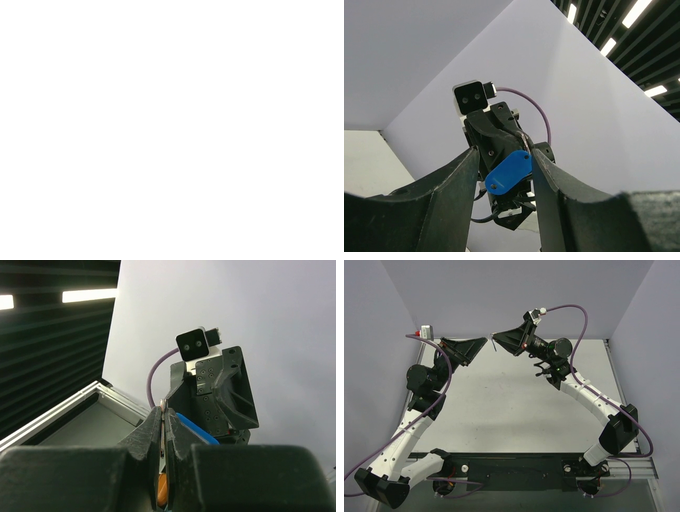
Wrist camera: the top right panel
(1) How far are the tips of the gripper jaws from the blue tag at x=508, y=171?
Solution: 0.021 metres
